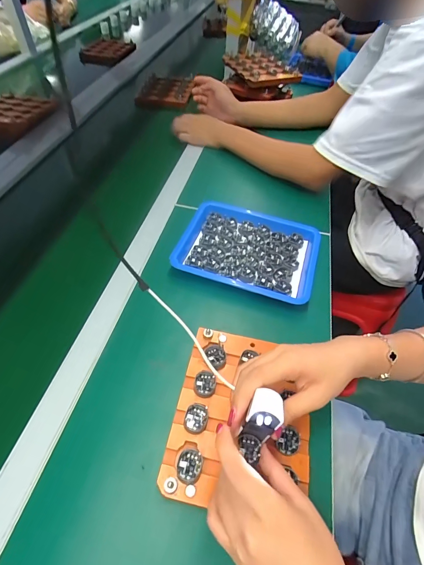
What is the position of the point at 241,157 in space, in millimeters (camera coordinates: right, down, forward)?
(66, -278, 682)

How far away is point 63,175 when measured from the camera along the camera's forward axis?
1278 mm

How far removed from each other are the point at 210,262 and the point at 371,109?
1.154 feet

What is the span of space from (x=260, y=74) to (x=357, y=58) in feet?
0.725

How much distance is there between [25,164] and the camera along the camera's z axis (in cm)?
83.8

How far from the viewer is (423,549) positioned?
1.010ft

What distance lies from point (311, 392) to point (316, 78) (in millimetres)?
1018

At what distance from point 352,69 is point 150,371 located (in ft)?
2.539

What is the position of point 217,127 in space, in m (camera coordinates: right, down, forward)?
(0.011, -0.333, 0.657)

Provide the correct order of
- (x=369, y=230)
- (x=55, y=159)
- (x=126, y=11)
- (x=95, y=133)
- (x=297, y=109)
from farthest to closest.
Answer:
(x=95, y=133) → (x=126, y=11) → (x=55, y=159) → (x=297, y=109) → (x=369, y=230)

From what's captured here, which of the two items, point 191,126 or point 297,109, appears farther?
point 297,109

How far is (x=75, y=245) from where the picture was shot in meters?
1.230

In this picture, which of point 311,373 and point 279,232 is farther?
point 279,232

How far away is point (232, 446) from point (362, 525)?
0.966 feet

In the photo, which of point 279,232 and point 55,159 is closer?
point 279,232

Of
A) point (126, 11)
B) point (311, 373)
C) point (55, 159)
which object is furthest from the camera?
point (126, 11)

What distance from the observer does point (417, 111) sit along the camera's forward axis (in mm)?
459

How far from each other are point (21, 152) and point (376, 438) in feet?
3.260

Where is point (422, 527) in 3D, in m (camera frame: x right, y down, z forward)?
(0.219, 0.255, 0.318)

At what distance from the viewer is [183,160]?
2.439ft

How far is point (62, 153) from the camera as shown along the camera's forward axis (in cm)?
126.1

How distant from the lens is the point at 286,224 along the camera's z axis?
534 mm

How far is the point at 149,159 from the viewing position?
1.023m
